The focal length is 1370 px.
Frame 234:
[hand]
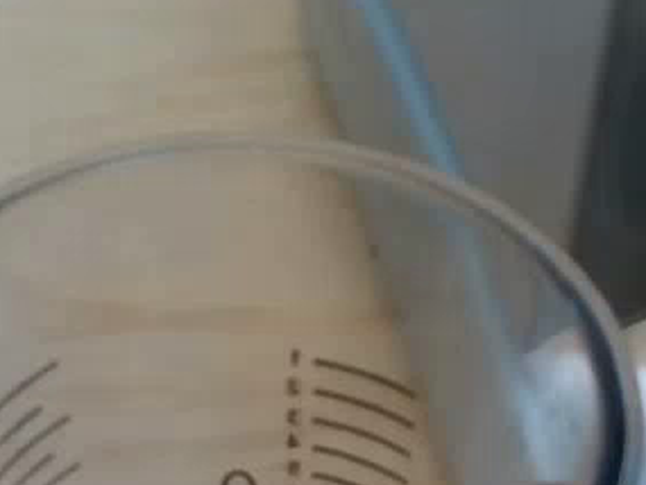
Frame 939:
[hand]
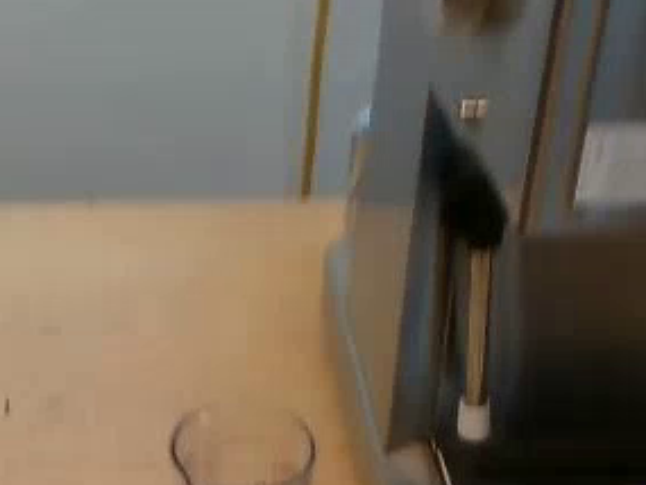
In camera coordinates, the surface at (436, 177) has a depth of 0.52 meters.
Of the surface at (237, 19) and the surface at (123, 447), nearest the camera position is the surface at (123, 447).
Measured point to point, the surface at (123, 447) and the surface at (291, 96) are 0.72 meters apart.
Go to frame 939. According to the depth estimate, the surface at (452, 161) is 0.51 meters from the camera.
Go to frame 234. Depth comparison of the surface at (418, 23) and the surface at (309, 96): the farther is the surface at (309, 96).
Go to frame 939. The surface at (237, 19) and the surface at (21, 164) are 0.25 meters apart.
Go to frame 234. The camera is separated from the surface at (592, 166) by 0.17 meters.
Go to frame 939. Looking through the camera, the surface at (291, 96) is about 1.32 meters away.
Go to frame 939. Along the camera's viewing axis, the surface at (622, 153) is 0.39 meters out.
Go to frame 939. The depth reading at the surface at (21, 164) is 1.32 meters.
